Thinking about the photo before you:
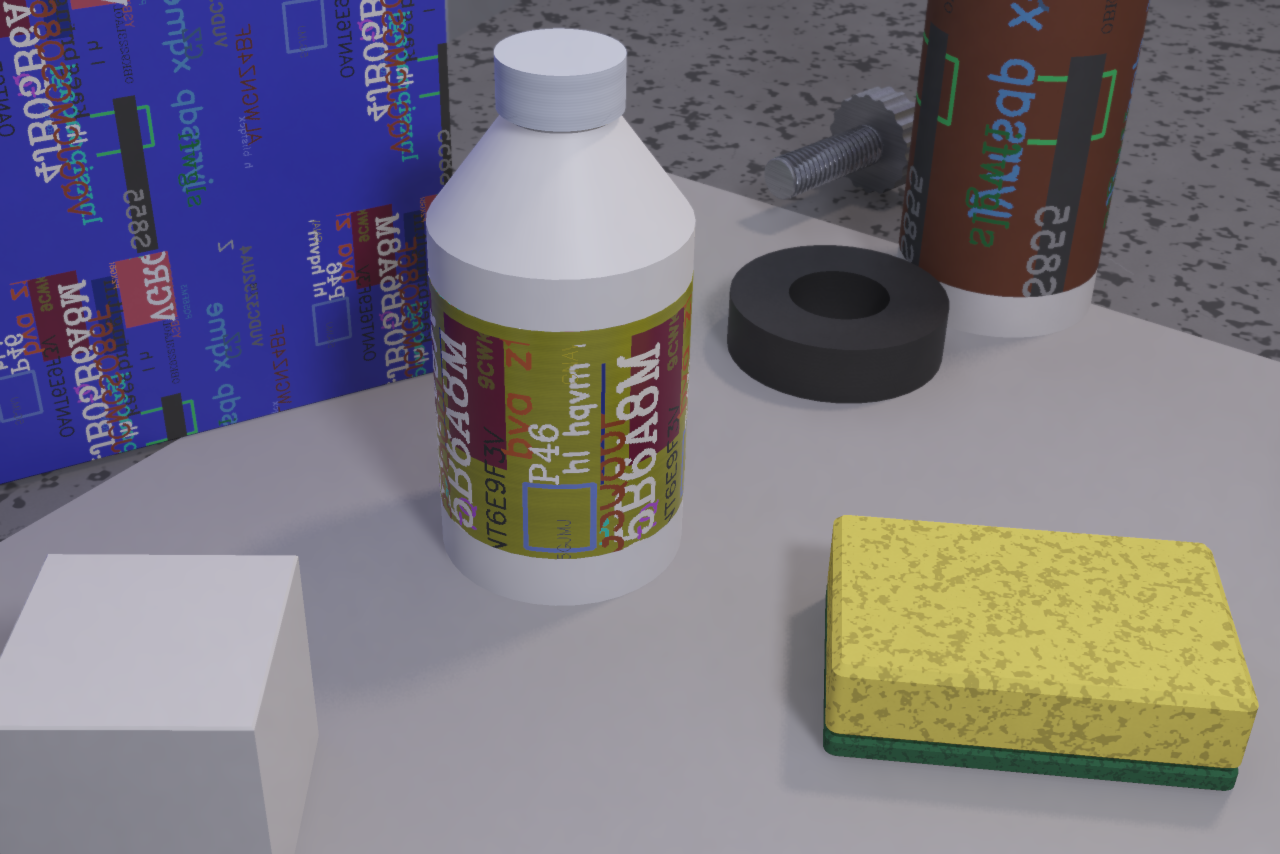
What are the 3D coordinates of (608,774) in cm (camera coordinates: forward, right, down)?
(37.0, -0.7, 7.8)

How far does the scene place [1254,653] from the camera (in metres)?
0.41

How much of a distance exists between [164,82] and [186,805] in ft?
0.65

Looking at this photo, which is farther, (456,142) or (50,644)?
(456,142)

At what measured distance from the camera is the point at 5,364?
0.44 m

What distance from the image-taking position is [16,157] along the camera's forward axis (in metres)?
0.41

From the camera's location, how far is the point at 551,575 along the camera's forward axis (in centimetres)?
41.4

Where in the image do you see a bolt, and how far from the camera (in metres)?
(852, 148), 0.608 metres

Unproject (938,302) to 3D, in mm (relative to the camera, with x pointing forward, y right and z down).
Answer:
(519, 94, -39)

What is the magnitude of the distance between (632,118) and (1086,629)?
1.236 ft

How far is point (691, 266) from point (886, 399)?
0.430 feet

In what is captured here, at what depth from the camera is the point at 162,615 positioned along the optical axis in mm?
331

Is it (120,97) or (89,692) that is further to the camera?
(120,97)

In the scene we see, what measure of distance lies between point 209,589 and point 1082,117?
303 mm

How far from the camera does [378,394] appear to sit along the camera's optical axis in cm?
50.2

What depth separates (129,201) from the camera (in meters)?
0.43

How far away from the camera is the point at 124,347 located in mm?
456

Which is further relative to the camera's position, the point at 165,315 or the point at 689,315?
the point at 165,315
